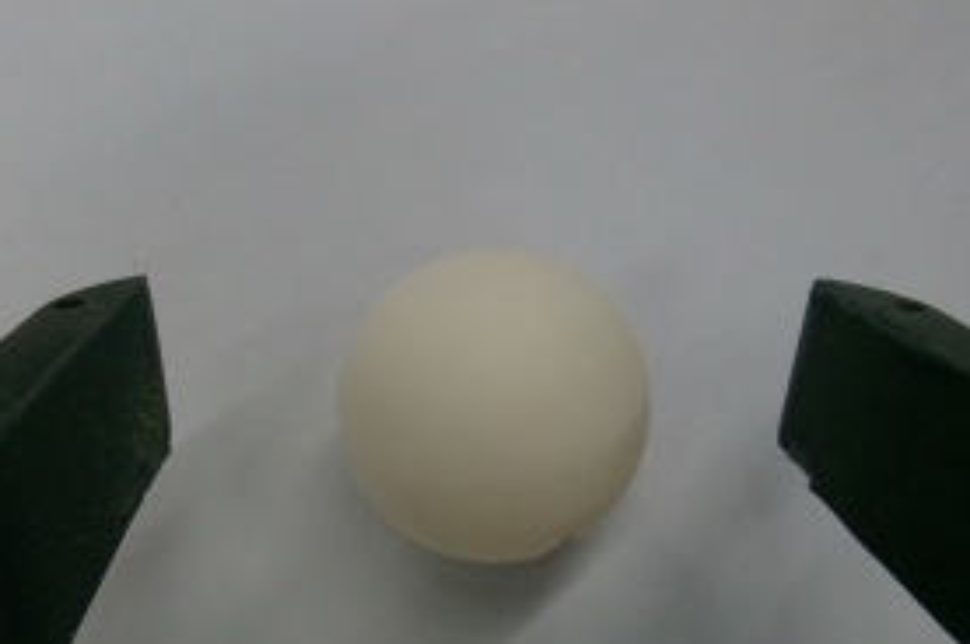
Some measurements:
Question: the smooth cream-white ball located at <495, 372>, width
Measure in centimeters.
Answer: Approximately 3.7cm.

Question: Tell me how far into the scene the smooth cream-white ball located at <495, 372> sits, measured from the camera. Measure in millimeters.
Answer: Close to 84mm.

